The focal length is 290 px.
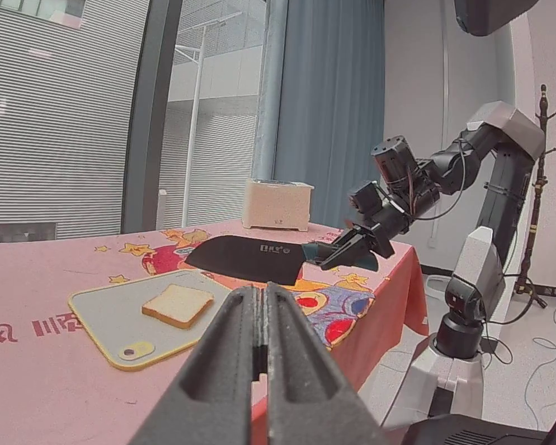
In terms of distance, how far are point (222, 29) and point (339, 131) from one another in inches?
44.76

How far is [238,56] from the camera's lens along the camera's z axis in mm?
1386

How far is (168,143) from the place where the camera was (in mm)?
1209

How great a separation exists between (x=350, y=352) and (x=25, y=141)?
3.631 feet

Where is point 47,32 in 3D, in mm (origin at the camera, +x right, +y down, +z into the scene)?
(-798, -607, 671)

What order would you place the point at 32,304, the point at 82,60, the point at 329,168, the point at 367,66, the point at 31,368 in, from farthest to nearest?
the point at 367,66 → the point at 329,168 → the point at 82,60 → the point at 32,304 → the point at 31,368

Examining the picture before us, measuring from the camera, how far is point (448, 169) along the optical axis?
403 millimetres

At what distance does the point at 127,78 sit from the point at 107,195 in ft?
1.596

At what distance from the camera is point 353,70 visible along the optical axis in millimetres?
2066

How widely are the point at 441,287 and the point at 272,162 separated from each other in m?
2.108

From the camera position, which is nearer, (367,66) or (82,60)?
(82,60)

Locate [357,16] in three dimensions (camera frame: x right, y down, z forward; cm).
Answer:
(72.9, -169.6, 203.8)

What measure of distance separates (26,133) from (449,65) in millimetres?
3307

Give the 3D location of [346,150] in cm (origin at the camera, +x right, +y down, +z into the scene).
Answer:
(53.8, -54.1, 220.1)

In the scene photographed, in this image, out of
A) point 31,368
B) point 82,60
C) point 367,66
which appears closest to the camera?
point 31,368

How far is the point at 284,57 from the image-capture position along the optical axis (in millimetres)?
1324

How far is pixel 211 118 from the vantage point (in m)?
1.369

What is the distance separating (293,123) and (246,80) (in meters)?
0.388

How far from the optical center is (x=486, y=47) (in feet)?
7.081

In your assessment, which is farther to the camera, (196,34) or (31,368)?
(196,34)

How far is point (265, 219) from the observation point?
39.41 inches

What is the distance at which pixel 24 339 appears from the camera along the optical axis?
28.5cm

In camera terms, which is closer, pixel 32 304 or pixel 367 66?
pixel 32 304
